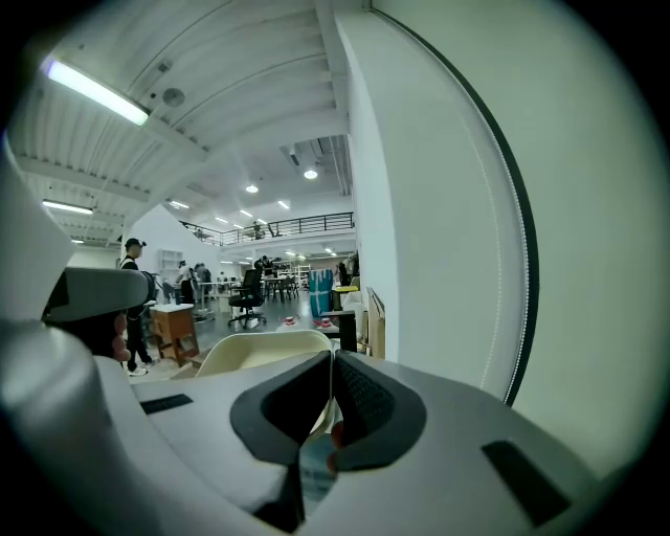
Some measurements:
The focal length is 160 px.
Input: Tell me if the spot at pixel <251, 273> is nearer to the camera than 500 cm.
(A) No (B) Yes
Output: B
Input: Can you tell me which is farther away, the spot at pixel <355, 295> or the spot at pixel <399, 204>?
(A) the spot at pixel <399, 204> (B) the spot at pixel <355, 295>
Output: B
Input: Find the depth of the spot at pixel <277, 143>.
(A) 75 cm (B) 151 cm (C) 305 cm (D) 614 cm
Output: B
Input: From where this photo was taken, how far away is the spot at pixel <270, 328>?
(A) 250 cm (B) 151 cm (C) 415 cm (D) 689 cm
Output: A
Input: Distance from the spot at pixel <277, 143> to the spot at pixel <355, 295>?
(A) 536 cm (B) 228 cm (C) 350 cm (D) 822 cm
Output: B
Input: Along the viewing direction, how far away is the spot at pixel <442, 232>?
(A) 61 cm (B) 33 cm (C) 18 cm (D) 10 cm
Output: C
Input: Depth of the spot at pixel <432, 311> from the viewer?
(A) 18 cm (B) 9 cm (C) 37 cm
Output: A
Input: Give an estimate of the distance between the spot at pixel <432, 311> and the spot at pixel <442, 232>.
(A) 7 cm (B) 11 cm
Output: B
